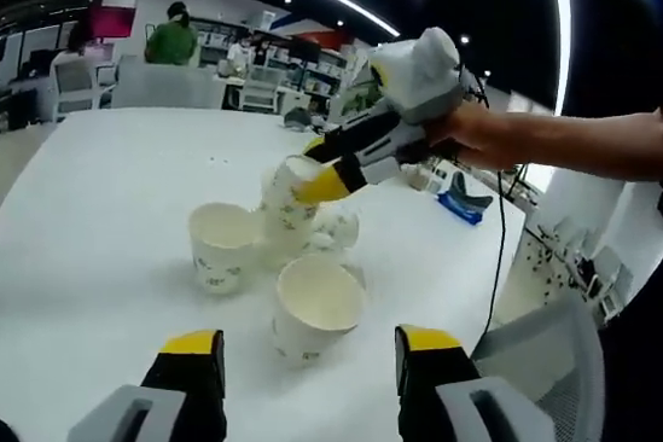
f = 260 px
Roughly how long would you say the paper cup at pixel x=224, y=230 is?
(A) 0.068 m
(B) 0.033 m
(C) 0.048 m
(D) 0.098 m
D
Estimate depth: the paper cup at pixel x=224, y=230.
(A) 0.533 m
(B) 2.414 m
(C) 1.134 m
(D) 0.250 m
D
